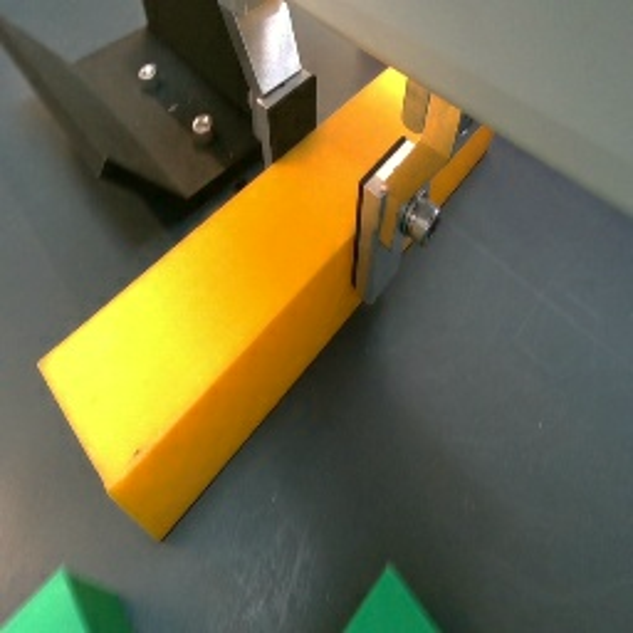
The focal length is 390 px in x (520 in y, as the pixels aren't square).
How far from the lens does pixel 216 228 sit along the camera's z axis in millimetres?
119

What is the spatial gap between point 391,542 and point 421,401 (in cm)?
3.8

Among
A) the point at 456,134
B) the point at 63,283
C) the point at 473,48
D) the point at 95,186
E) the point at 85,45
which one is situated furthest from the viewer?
the point at 85,45

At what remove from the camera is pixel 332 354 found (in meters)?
0.146

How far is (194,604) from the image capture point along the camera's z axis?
110 mm

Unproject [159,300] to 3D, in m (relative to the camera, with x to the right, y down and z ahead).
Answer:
(-0.042, -0.003, 0.107)

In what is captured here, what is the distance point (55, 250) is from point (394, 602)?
170 millimetres

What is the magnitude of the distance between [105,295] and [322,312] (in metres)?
0.094

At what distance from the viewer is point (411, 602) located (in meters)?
0.083

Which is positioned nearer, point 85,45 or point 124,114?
point 124,114

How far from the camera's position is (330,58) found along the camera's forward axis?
0.238 metres

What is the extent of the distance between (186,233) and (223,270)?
71 mm

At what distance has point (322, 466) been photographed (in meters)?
0.128

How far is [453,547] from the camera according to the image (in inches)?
4.59

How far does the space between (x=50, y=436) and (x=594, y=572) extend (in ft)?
0.580

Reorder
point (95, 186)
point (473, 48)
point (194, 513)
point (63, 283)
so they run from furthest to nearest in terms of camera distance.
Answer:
1. point (95, 186)
2. point (63, 283)
3. point (194, 513)
4. point (473, 48)

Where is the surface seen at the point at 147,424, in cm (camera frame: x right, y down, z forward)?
(-3.8, 1.9, 9.1)

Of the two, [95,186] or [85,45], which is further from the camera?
[85,45]

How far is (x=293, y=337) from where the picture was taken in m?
0.118

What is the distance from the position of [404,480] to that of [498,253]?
0.298ft

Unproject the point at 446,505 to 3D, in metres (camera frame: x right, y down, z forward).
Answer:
(0.043, 0.045, 0.122)

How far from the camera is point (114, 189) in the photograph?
18.5cm
